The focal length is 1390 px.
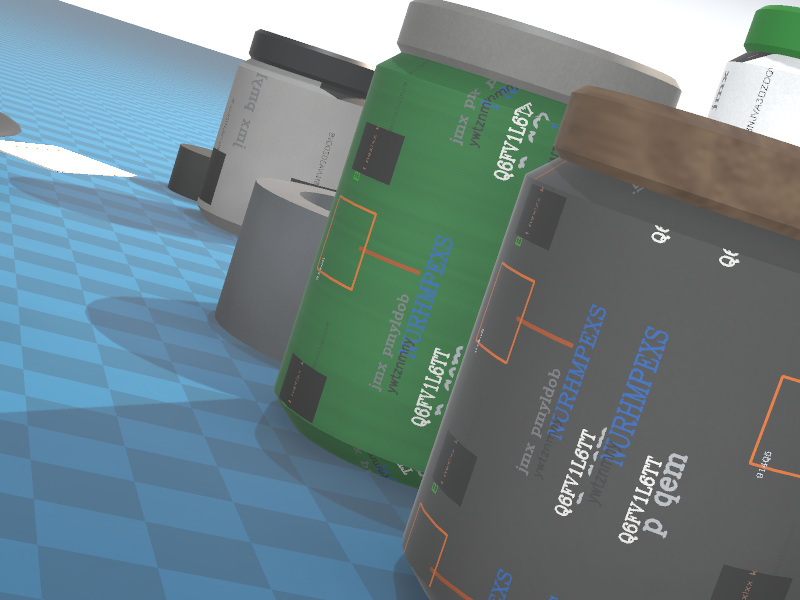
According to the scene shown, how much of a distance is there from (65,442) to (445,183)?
10.7 centimetres

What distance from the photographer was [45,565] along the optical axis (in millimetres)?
231

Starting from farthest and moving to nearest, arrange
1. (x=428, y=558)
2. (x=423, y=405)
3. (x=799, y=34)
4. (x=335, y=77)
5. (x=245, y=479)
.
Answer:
(x=335, y=77) > (x=799, y=34) > (x=423, y=405) > (x=245, y=479) > (x=428, y=558)

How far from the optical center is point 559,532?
24.4 centimetres

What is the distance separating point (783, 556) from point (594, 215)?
0.224 feet

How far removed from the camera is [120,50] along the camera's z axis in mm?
2332

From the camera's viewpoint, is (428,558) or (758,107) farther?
(758,107)

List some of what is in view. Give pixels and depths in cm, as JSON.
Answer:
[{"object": "jar", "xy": [283, 124], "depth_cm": 65.7}]

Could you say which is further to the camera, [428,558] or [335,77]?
[335,77]

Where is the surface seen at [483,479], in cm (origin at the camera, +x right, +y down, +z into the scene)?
(1.5, 3.3, 25.5)

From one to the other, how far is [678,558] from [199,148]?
1.887 feet

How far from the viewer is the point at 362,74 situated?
664 millimetres

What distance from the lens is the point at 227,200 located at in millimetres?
669

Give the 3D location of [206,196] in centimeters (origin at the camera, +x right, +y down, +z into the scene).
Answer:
(-9.5, -5.1, 68.0)

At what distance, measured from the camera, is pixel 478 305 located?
0.33 meters

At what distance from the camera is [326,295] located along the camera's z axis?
353 millimetres

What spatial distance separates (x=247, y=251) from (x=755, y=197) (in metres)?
0.24

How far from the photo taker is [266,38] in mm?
666
